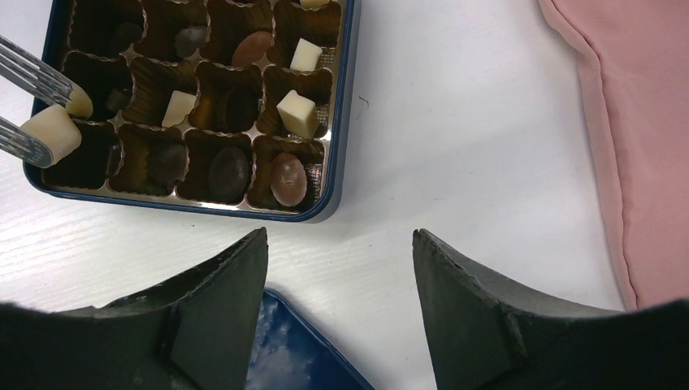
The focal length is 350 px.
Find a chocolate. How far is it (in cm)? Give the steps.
Location: (288, 174)
Edges: (270, 179), (306, 179)
Size in pixels = 306 - 270 = 36 px
True size ≈ 2.3 cm
Depth = focal length × true size / size in pixels = 350 × 2.3 / 36 = 22.4 cm
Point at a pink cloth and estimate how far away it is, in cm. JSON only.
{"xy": [627, 34], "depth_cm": 22.9}
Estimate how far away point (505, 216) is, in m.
0.237
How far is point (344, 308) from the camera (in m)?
0.238
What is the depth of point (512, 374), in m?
0.063
